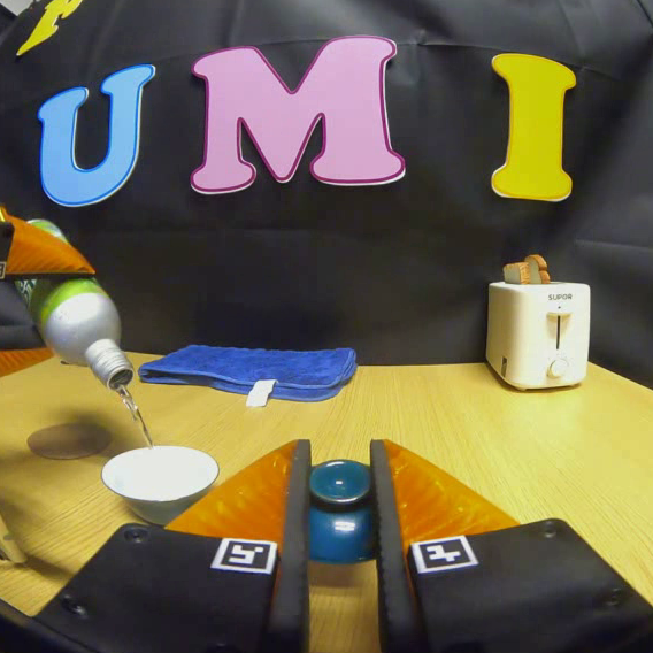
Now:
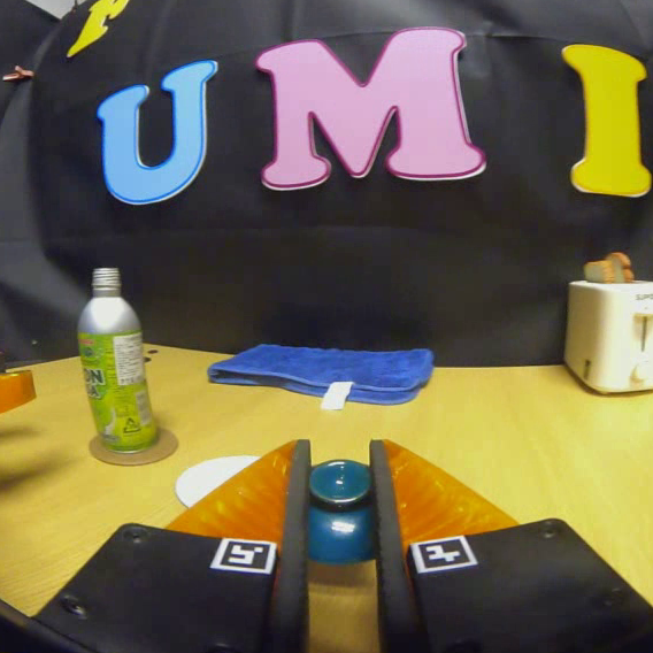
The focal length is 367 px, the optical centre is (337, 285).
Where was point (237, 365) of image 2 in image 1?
[166, 364]
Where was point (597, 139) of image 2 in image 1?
[519, 146]
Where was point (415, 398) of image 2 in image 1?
[337, 395]
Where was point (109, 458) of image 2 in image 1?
[46, 455]
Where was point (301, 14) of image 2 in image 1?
[242, 20]
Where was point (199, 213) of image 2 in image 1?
[130, 215]
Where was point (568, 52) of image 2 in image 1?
[498, 60]
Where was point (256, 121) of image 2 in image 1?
[188, 126]
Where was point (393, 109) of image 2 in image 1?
[319, 116]
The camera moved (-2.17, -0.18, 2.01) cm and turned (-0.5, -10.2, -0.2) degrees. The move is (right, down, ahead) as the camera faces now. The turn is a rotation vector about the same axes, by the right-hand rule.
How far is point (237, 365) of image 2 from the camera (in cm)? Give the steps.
Same point in image 1: (166, 364)
Lens distortion: too large to triangulate
Depth by eye ≈ 60.8 cm
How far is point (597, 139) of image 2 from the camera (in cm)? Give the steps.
Same point in image 1: (519, 146)
Lens distortion: too large to triangulate
Depth by eye ≈ 44.2 cm
